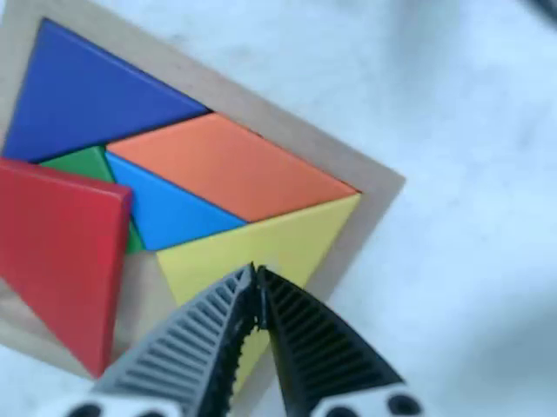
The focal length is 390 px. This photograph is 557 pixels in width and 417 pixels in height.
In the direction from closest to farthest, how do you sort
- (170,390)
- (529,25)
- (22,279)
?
(170,390) → (529,25) → (22,279)

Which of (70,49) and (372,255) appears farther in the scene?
(372,255)

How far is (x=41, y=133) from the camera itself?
12.2 cm

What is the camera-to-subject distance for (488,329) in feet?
0.472

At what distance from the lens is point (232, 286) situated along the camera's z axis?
115 millimetres

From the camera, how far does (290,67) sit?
0.388ft

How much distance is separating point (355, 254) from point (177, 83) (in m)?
0.077

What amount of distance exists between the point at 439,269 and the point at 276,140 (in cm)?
7.3

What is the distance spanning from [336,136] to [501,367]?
0.109 metres

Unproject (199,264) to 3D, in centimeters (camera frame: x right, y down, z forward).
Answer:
(-2.7, 1.9, 13.6)

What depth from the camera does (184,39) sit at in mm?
117

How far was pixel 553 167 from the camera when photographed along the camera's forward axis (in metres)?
0.124

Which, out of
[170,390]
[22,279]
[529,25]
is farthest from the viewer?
[22,279]

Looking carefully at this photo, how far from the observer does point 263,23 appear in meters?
0.115

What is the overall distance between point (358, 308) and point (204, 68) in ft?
0.319

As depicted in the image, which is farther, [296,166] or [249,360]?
[249,360]

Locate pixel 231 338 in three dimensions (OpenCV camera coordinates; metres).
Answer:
(-0.012, 0.032, 0.097)

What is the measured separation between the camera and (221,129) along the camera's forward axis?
11.9 cm

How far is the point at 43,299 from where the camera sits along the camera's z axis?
138 mm

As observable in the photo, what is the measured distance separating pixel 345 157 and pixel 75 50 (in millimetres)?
85

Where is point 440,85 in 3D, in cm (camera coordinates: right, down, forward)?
(4.8, -3.7, 11.8)

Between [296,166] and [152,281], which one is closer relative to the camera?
[296,166]

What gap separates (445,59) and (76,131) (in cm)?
11.3
